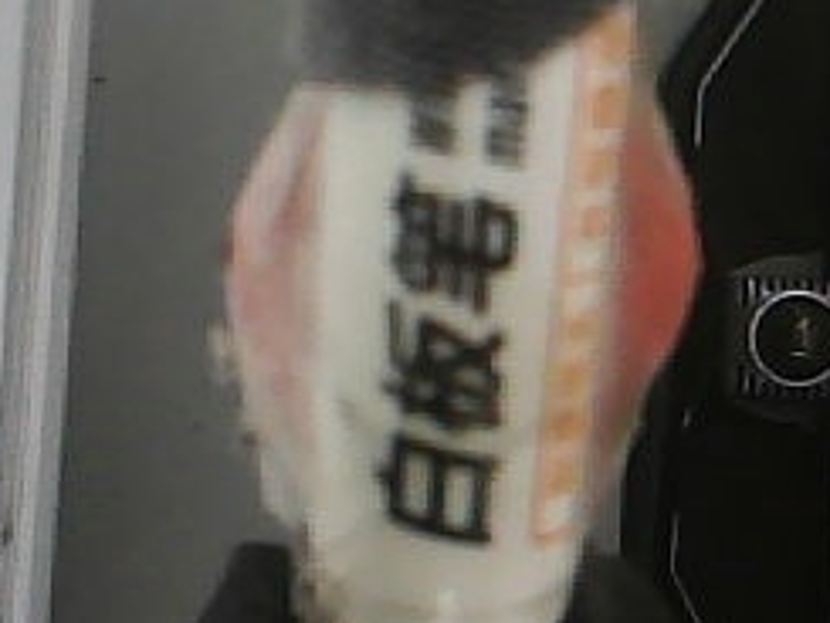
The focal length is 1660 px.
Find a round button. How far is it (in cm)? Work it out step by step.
Position in the image: (794, 336)
Edge pixels: (796, 292), (796, 387)
Size in pixels = 387 - 292 = 95 px
Physical size ≈ 4.8 cm
Distance = focal length * physical size / size in pixels = 1660 * 4.8 / 95 = 83.9 cm
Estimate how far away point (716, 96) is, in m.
0.927
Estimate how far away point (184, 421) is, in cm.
104.7
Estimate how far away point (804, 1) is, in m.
0.903
